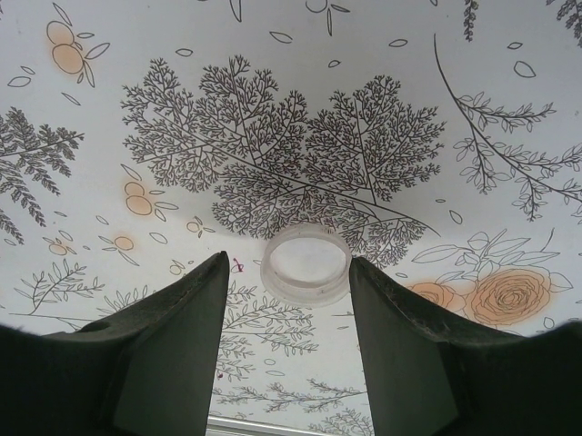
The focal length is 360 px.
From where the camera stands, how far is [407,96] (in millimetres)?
125

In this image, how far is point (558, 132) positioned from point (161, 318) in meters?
0.146

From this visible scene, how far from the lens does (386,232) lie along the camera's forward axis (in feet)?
0.512

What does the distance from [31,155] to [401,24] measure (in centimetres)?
14.8

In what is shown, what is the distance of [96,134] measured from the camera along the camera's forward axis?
137mm

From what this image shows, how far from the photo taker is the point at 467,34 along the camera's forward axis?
11.4 cm

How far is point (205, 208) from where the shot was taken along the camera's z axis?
15.4 cm

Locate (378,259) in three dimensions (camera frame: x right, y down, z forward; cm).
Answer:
(4.0, 2.0, 16.5)

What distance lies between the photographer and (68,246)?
0.552 feet

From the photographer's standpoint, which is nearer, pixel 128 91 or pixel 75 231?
pixel 128 91

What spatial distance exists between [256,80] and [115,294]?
13.3 cm

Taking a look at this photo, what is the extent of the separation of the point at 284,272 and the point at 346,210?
1.71 inches

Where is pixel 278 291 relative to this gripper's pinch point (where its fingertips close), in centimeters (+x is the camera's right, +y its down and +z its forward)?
(-0.5, 1.7, 2.5)

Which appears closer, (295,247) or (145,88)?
(145,88)

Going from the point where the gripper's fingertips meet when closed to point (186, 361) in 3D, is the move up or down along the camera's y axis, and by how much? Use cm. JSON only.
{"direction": "down", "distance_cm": 1.8}

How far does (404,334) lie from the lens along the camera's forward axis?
0.077 meters

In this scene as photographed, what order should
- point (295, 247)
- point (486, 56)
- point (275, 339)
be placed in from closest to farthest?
point (486, 56) → point (295, 247) → point (275, 339)

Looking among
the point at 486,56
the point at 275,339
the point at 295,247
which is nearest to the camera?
the point at 486,56

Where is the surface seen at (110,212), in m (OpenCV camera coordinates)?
(-0.080, -0.002, 0.156)

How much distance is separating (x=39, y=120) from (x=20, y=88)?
0.039ft

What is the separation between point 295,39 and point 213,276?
0.083m

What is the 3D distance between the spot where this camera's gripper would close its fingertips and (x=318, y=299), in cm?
3.9

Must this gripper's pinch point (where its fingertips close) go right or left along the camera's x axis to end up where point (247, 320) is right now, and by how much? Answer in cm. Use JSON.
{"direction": "left", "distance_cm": 2.2}

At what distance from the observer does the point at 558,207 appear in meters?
0.146

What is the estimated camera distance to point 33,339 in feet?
0.137

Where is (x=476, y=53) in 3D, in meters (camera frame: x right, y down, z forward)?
(0.061, -0.054, 0.116)

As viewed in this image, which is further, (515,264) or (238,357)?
(238,357)
